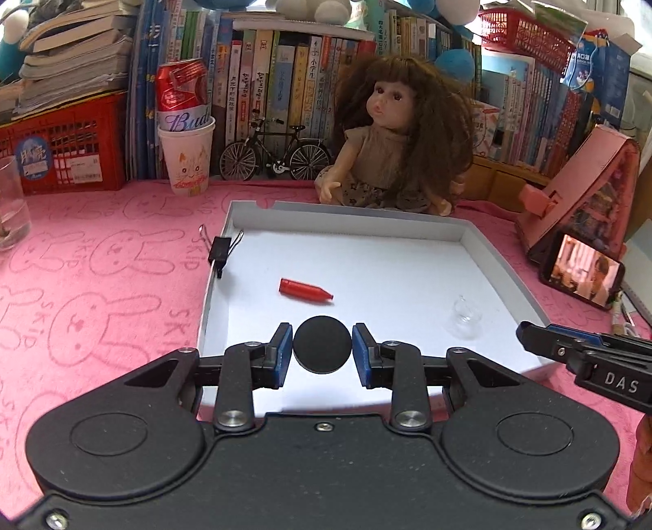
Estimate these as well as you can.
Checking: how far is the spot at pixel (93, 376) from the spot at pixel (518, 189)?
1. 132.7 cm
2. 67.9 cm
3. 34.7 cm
2
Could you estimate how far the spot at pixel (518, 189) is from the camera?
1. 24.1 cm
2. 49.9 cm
2
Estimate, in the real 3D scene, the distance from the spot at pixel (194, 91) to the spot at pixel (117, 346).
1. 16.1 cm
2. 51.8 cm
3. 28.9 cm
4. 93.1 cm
3
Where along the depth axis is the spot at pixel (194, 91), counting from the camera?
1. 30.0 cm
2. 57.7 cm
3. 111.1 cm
1
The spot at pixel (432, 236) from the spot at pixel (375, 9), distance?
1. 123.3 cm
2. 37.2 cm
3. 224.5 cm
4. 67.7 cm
2
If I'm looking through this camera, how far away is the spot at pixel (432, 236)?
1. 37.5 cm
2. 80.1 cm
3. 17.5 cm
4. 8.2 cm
1
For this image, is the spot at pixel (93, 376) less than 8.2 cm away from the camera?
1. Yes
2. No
2
